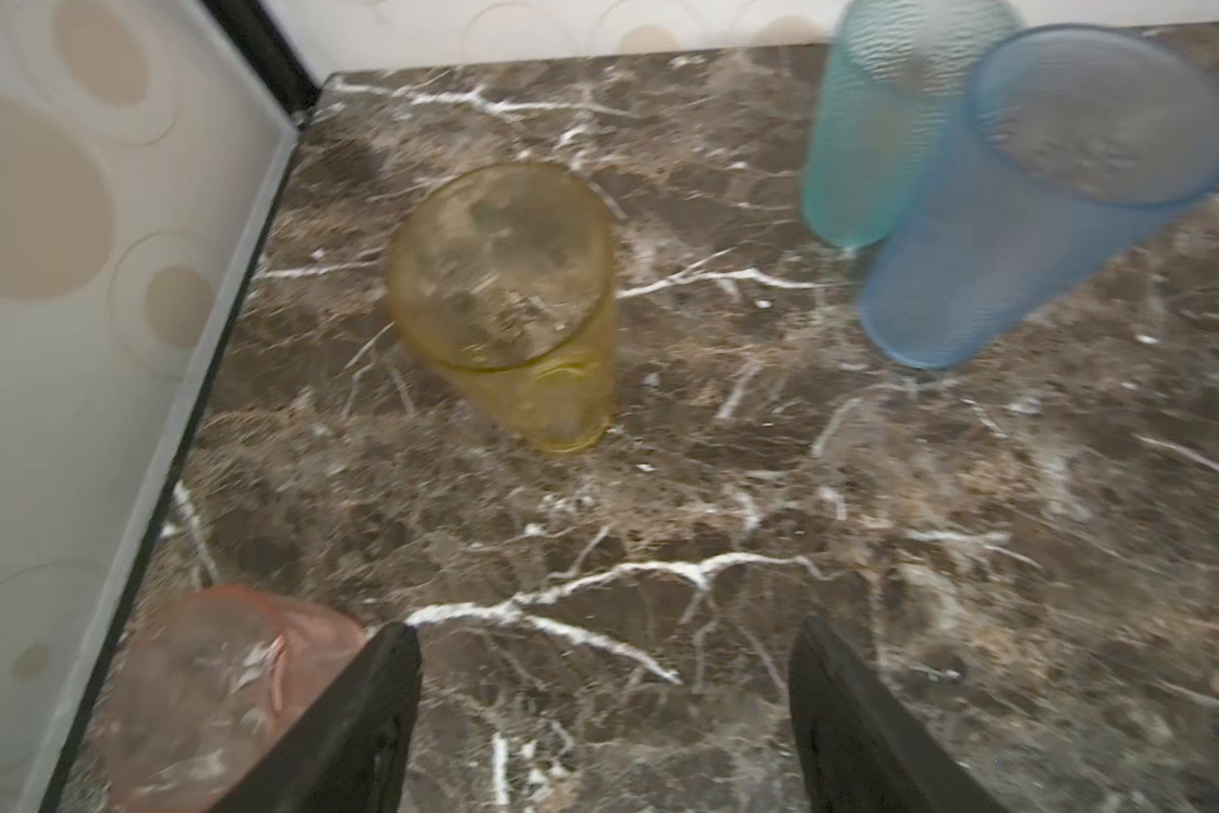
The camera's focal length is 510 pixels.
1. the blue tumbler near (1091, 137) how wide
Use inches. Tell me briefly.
The true width of the blue tumbler near (1091, 137) is 3.1 inches.
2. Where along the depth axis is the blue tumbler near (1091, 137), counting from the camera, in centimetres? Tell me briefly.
The range from the camera to the blue tumbler near (1091, 137) is 21.0 centimetres.
